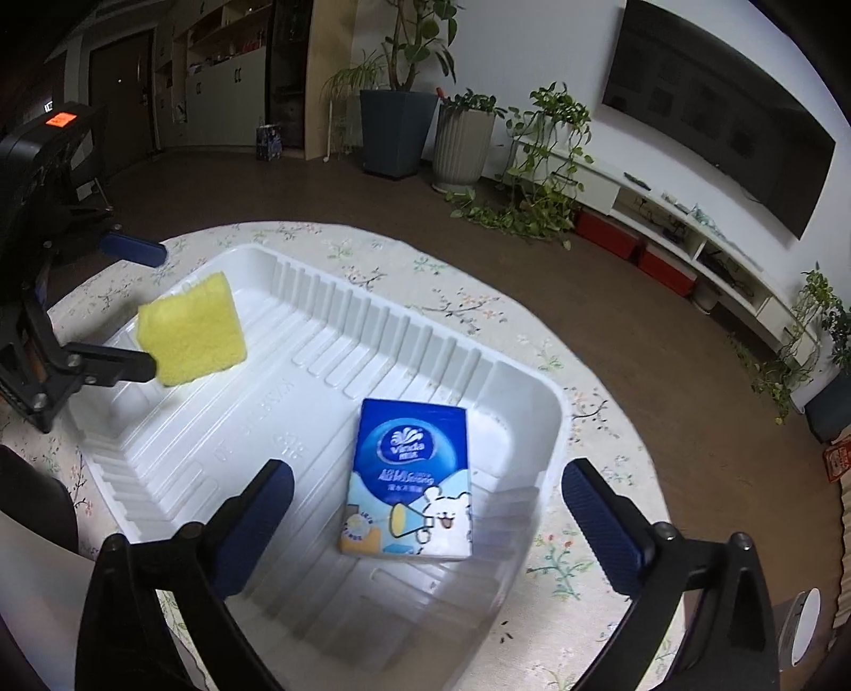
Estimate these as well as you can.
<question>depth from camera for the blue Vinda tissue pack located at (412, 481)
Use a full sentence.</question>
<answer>The blue Vinda tissue pack located at (412, 481) is at a depth of 12.9 cm.</answer>
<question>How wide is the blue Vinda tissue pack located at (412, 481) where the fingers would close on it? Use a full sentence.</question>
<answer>The real width of the blue Vinda tissue pack located at (412, 481) is roughly 5.1 cm.</answer>
